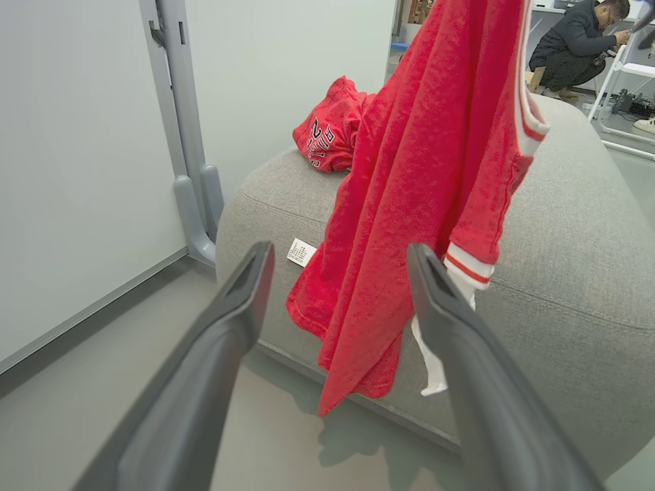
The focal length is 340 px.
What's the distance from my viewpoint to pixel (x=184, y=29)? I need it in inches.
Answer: Around 21 inches
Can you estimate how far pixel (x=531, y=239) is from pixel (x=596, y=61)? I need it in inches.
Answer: Around 107 inches
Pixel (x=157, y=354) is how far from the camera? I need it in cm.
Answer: Around 56 centimeters
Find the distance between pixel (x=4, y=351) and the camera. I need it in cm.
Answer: Around 46 centimeters
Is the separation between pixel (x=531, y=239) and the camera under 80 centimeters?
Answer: Yes
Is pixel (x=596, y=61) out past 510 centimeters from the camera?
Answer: No
